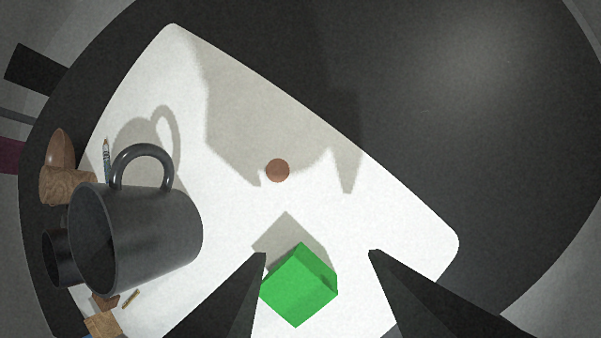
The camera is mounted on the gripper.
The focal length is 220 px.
lateral correction for the block seen at [106, 302]:
left
the cylinder seen at [61, 183] separation from fingertips (cm):
30
the coin seen at [277, 170] lateral offset from jaws (cm):
3 to the left
the block seen at [106, 302] offset above or below gripper aim (wrist camera) (cm):
13 down
gripper tip distance to the cube seen at [107, 321] (cm):
35
